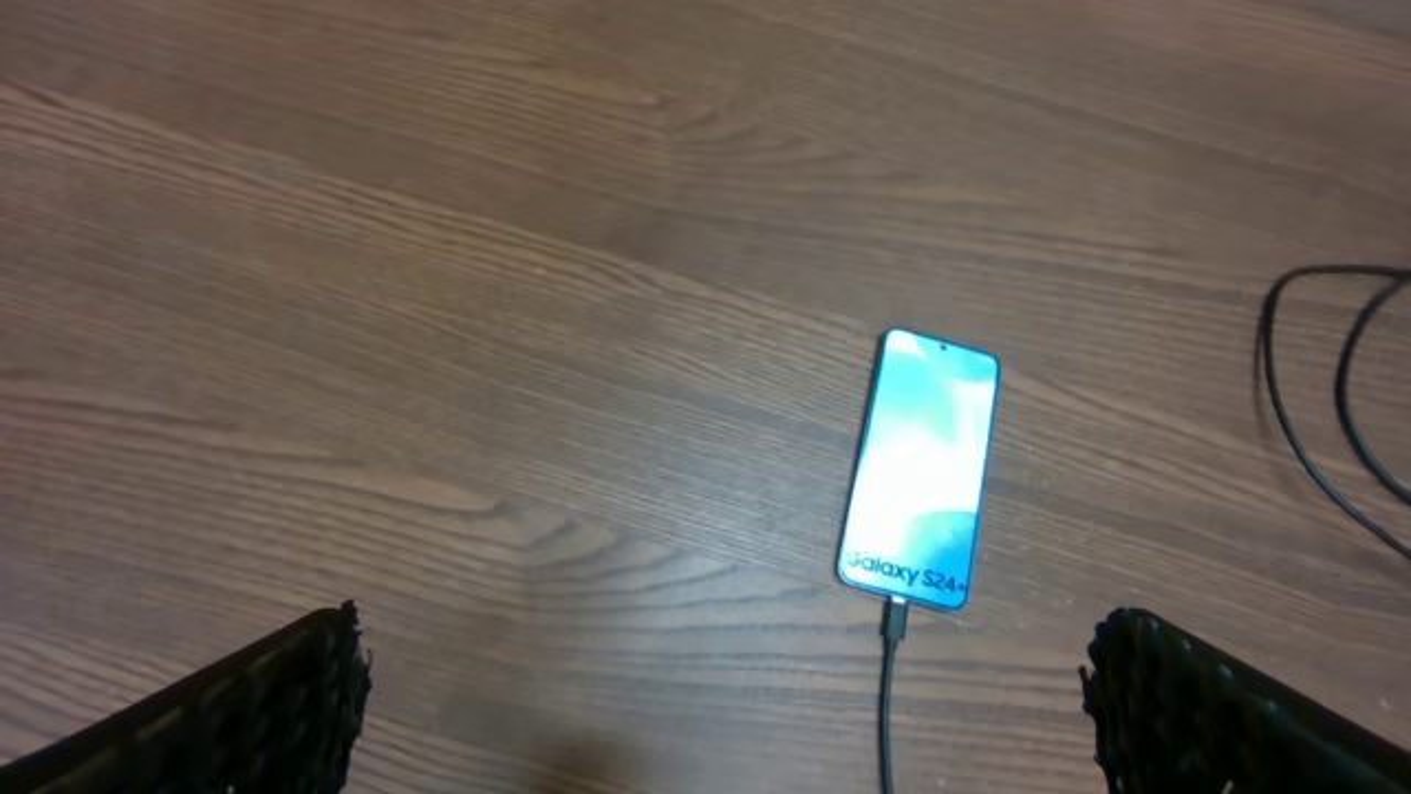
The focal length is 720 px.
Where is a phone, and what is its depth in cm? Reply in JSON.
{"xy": [909, 543], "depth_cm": 40.5}
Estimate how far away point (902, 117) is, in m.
0.495
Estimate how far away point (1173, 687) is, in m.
0.079
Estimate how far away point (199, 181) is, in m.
0.427
